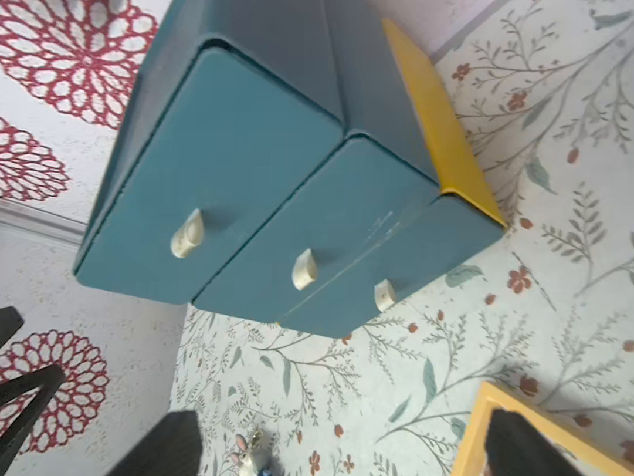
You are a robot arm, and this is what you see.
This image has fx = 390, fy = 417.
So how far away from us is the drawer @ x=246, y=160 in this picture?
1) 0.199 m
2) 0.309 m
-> 1
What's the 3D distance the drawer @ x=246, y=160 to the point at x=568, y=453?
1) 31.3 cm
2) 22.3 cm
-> 2
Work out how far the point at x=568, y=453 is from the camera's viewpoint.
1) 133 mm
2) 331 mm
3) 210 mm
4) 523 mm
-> 3
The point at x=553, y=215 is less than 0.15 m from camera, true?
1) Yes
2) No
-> 2
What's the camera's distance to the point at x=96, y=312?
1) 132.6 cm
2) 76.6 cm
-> 2
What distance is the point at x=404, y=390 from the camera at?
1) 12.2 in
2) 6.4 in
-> 1
